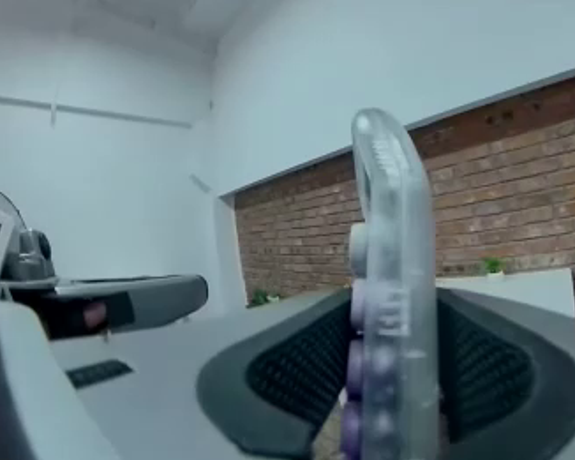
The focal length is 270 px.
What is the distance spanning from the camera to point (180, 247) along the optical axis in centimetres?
252.7

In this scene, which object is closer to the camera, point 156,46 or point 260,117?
point 260,117

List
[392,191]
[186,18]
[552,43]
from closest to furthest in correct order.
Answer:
[392,191], [552,43], [186,18]

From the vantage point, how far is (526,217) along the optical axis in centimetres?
69.5

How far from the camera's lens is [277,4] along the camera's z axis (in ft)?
5.277

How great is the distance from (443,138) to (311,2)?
1.236 meters

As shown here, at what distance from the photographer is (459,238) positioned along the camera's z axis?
934 mm

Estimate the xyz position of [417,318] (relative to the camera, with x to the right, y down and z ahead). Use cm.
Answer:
(4.4, 3.4, 9.0)

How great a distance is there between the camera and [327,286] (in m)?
1.670

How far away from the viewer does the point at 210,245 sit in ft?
8.534

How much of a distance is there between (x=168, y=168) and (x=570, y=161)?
9.259ft

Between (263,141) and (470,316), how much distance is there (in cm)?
186.3

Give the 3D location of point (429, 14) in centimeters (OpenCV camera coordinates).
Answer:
(50.4, -85.1, 72.4)

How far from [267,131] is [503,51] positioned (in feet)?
4.901

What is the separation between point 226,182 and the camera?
7.817 feet

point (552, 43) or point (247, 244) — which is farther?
point (247, 244)

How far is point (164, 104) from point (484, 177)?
106.55 inches

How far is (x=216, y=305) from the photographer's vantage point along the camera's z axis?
2.586 meters

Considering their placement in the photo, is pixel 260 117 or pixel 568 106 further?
pixel 260 117

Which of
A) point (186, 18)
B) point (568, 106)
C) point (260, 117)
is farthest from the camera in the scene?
point (186, 18)

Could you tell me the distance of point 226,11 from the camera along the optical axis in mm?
2091

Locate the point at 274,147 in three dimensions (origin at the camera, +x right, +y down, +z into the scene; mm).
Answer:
(-102, -520, 1714)

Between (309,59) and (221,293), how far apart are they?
6.885 feet
